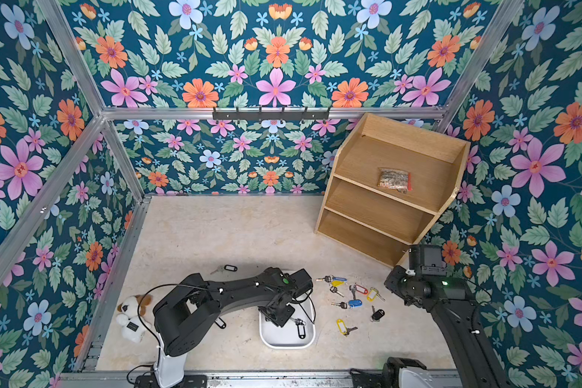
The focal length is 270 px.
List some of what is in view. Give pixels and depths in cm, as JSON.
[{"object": "red white tag key", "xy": [354, 288], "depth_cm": 94.4}, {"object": "black tag key", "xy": [229, 268], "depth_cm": 99.4}, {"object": "blue tag key", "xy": [357, 302], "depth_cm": 91.2}, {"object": "yellow frame tag key", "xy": [345, 330], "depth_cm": 85.1}, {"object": "clear bag of small items", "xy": [401, 181], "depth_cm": 78.7}, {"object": "wooden shelf unit", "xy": [391, 178], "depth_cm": 79.9}]
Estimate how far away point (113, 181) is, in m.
1.075
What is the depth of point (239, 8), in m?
0.727
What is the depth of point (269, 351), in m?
0.820
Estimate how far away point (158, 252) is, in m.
1.047
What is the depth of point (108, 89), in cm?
89.6
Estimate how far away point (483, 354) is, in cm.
44.0
